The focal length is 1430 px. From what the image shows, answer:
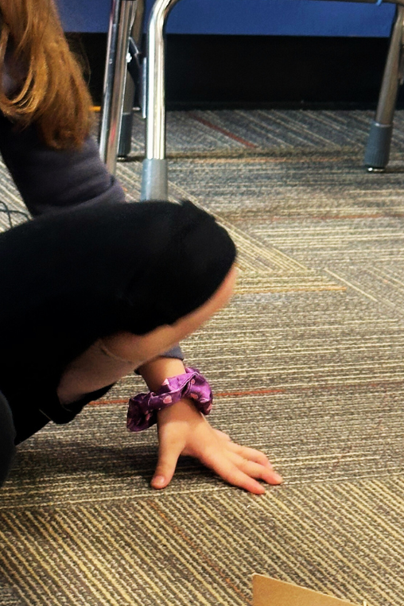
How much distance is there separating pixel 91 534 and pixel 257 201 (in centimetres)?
110

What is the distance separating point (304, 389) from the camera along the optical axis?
147 cm

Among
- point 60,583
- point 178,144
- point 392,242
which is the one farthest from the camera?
point 178,144

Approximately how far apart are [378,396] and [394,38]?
3.49 ft

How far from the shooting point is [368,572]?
1103 mm

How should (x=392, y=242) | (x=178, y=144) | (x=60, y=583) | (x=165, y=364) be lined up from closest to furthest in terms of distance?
(x=60, y=583)
(x=165, y=364)
(x=392, y=242)
(x=178, y=144)

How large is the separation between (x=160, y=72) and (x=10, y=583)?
45.6 inches

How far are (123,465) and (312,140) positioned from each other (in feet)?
4.64

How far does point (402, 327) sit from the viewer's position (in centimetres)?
168

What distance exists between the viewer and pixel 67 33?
104 inches

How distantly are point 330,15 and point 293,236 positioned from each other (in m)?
0.97

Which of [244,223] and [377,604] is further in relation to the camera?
[244,223]

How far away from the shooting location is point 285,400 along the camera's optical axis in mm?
1437

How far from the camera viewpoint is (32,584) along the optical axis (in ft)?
3.44

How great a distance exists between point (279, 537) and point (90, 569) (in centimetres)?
17

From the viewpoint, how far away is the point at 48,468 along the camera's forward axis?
4.13 feet

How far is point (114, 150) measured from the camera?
203 cm

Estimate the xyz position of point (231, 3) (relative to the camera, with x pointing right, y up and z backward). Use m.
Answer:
(0.06, 0.58, -2.81)

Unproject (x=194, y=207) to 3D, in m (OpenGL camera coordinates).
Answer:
(-0.01, 0.07, -1.06)

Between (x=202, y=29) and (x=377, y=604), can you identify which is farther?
(x=202, y=29)

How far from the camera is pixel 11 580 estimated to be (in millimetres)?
1051

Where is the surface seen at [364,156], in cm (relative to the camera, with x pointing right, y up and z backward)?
(28, 25, -247)

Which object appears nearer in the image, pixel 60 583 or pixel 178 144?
pixel 60 583
